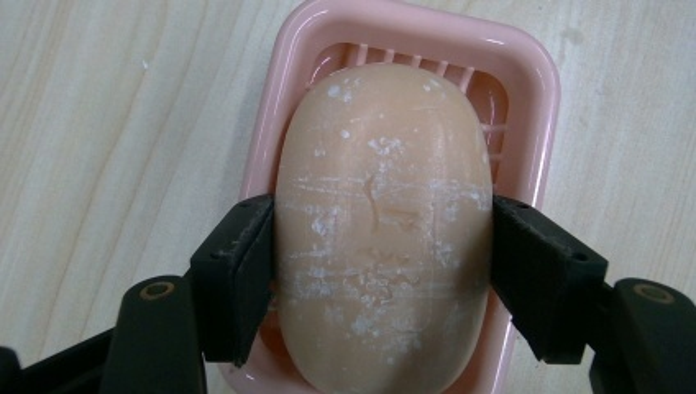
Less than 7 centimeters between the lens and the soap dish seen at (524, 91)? no
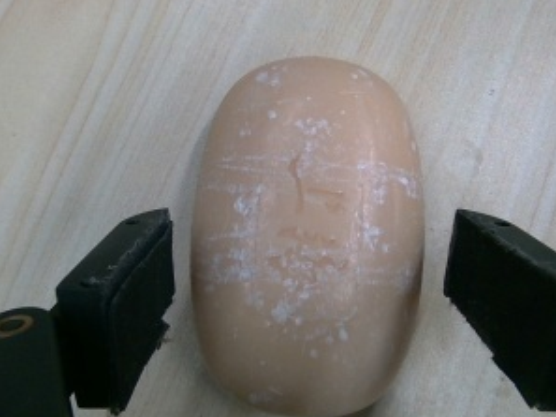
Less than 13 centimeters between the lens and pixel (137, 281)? yes
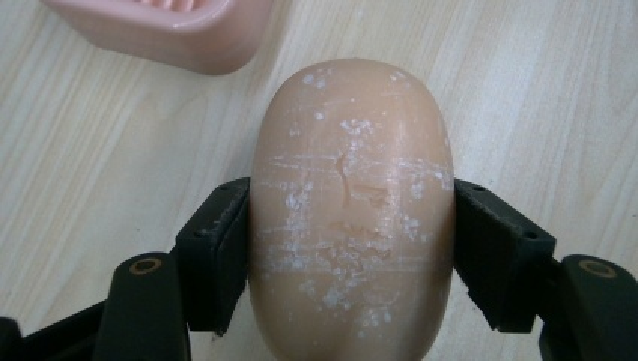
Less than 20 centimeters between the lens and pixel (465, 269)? yes
